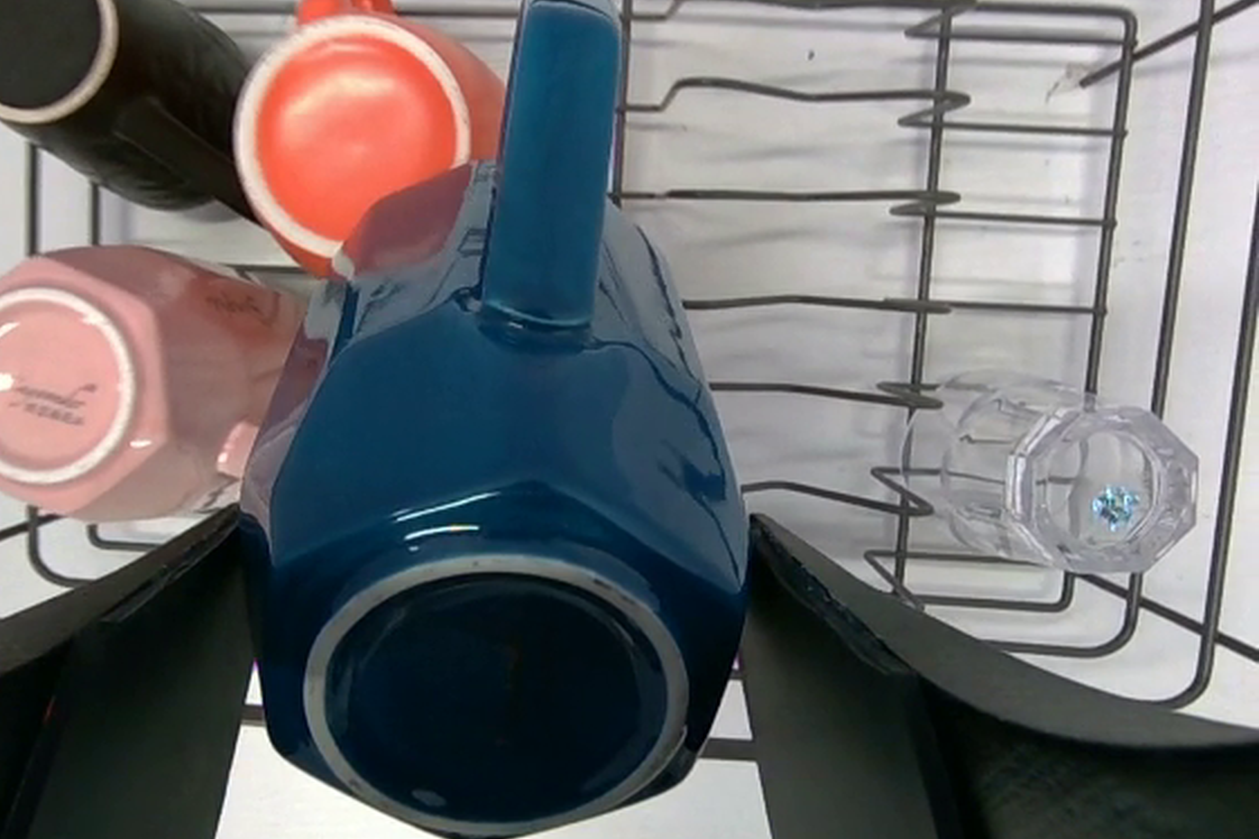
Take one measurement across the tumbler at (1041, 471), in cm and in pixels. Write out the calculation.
True size ≈ 10.1 cm
Edges: (907, 442), (1194, 505)
Size in the image = √((1194 - 907)² + (505 - 442)²) = 294 px
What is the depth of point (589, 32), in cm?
12.6
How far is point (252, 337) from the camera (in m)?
0.253
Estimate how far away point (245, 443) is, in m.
0.239
